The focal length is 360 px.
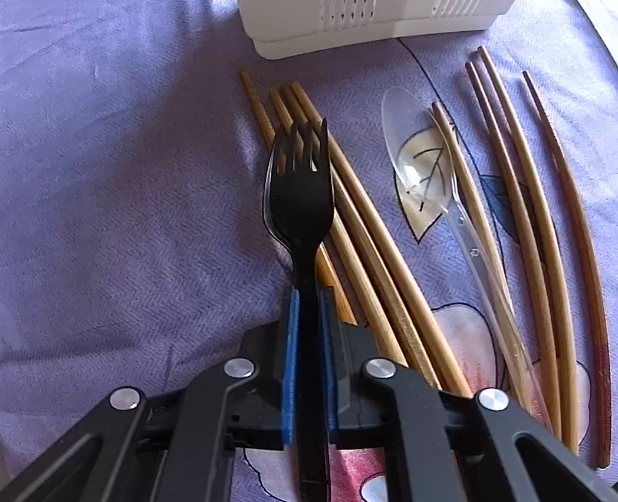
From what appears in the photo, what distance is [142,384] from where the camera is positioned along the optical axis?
13.5cm

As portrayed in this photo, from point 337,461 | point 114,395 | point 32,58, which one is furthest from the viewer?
point 32,58

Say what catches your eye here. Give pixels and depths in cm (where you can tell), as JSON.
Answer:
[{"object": "clear plastic spoon", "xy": [418, 172]}, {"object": "black plastic fork", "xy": [299, 188], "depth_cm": 13.3}]

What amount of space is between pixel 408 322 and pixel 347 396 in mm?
66

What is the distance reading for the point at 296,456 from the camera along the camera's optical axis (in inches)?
5.22

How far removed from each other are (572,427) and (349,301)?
0.443ft

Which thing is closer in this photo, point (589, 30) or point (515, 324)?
point (515, 324)

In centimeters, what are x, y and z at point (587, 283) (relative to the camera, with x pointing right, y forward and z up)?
(13.5, 13.9, -2.0)

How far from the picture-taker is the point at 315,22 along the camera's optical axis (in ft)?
0.413

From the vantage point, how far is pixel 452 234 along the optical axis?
0.465 feet

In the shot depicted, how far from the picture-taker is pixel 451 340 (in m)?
0.137

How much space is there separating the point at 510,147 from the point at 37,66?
268 millimetres

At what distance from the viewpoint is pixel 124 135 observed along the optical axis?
0.147 metres

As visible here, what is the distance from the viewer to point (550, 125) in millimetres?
143

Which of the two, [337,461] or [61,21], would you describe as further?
[61,21]

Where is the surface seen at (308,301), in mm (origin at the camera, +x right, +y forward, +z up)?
(0, 134, -19)

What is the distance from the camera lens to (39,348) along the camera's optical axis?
0.136 meters

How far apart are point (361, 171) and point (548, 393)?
5.35 inches
